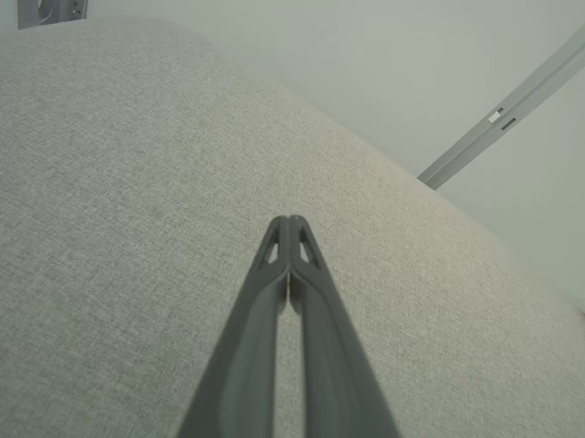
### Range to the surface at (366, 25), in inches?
24.0in.

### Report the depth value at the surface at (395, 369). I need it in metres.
0.209m.

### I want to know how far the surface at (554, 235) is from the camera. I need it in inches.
33.4in.

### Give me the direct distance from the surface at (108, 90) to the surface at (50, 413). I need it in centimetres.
22.2cm.

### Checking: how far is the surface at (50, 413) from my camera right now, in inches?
4.5in.

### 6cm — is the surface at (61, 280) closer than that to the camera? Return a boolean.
False

